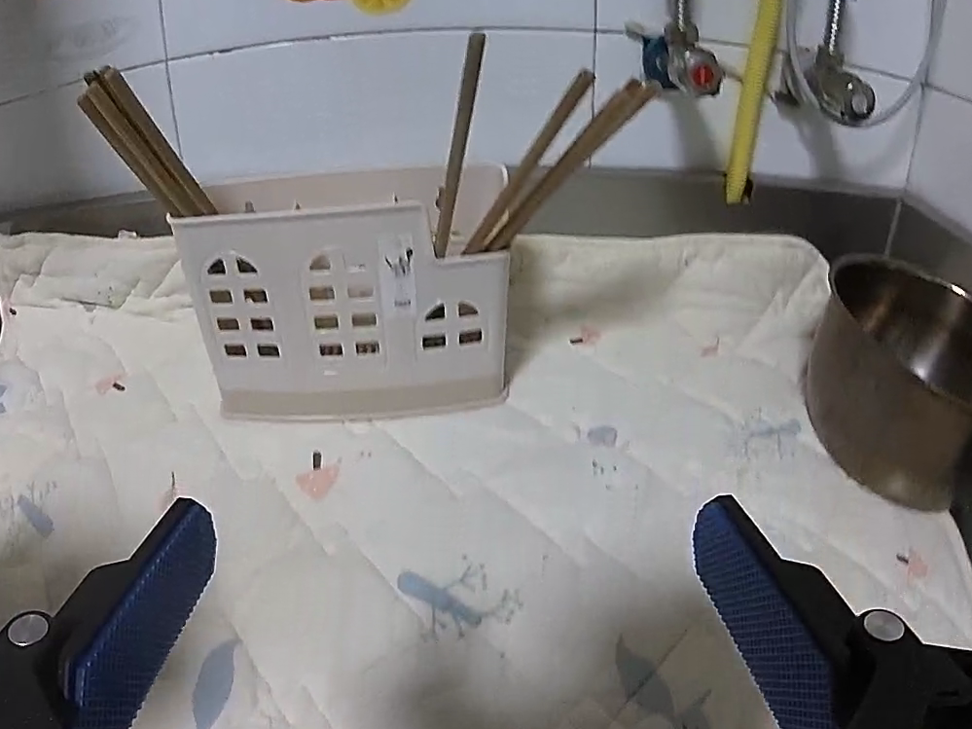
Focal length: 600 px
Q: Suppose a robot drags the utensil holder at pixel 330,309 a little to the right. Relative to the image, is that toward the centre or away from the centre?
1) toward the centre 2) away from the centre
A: 1
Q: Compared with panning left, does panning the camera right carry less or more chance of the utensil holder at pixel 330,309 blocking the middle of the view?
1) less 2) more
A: 1
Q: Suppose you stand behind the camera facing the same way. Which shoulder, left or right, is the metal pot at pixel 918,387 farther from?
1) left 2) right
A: 1
